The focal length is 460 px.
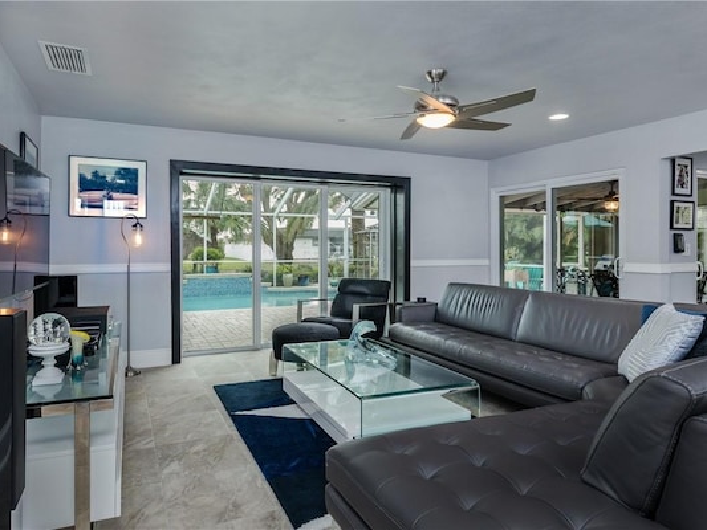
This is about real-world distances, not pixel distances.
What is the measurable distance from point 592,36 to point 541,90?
928 millimetres

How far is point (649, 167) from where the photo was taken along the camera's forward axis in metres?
4.66

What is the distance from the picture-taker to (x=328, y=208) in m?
5.69

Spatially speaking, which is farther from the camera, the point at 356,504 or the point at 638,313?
the point at 638,313

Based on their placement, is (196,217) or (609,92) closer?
(609,92)

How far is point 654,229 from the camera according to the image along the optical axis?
15.2 feet

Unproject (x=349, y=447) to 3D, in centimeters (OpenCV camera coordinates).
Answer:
(-2, 69, 172)

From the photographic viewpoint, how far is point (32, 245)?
251 cm

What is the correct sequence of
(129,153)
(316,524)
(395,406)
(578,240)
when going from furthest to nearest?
(578,240)
(129,153)
(395,406)
(316,524)

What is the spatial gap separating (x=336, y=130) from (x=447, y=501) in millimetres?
4060

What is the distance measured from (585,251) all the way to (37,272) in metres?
5.52

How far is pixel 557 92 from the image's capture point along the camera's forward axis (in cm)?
369

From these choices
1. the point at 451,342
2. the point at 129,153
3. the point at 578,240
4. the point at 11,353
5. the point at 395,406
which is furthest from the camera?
the point at 578,240

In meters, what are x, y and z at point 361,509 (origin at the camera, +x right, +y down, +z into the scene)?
(0.02, 0.79, 1.47)

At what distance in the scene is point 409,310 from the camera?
4.60 meters

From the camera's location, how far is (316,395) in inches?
113

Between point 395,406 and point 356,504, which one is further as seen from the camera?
point 395,406

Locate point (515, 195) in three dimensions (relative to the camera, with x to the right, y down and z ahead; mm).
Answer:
(2200, -951, 6342)

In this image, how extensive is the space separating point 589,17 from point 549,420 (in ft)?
6.92

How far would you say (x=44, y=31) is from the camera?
2.52 metres

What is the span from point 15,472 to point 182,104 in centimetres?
325

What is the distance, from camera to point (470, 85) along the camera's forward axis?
350cm

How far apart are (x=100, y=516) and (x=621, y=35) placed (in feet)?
11.9
